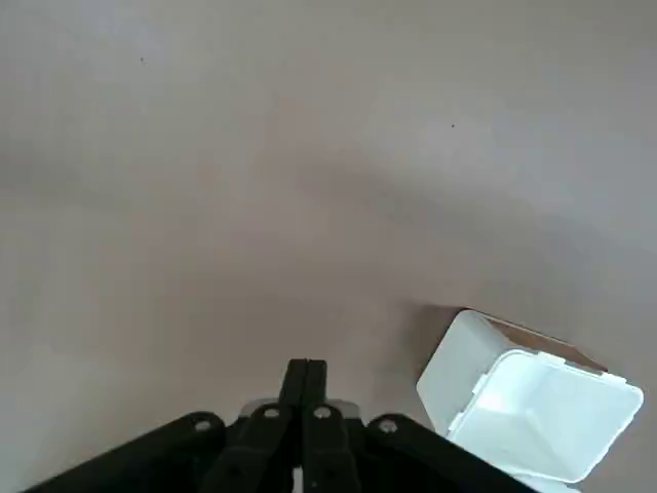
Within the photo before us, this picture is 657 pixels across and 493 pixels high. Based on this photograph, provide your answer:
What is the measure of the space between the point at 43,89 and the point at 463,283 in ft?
1.538

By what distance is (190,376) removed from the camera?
0.463m

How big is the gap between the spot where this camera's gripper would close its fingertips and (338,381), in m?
0.366

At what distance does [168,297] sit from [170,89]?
208mm

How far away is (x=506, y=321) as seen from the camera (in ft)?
1.701

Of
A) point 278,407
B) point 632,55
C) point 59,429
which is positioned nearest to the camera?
point 278,407

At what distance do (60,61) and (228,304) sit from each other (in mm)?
269

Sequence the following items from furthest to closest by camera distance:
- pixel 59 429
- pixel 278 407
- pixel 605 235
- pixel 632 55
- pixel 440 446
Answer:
pixel 605 235 → pixel 59 429 → pixel 632 55 → pixel 278 407 → pixel 440 446

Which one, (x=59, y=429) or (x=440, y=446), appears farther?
(x=59, y=429)

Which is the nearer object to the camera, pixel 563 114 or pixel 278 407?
pixel 278 407

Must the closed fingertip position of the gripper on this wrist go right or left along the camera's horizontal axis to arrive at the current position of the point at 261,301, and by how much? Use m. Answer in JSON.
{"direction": "left", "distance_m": 0.069}

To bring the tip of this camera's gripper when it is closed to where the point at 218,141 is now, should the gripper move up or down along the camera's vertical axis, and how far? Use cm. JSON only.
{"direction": "up", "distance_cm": 15.6}

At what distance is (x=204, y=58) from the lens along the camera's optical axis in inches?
13.80

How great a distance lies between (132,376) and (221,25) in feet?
1.242

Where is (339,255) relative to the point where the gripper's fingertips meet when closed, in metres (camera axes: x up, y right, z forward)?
(0.047, 0.018, 0.286)

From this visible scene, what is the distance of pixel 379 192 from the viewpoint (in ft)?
1.391

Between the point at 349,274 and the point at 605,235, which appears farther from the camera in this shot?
the point at 605,235

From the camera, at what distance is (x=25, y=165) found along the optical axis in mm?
356

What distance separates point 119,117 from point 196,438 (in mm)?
344

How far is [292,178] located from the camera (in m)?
0.402

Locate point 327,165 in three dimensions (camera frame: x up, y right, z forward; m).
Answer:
(0.088, -0.002, 0.404)

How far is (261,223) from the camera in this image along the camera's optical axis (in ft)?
1.356

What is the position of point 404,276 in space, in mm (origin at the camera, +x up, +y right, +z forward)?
(-29, 87, 467)

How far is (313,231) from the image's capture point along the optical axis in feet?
1.401

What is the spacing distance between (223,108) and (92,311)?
0.251 metres

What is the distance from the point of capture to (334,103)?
0.384m

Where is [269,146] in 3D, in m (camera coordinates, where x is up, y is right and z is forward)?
(0.103, -0.059, 0.387)
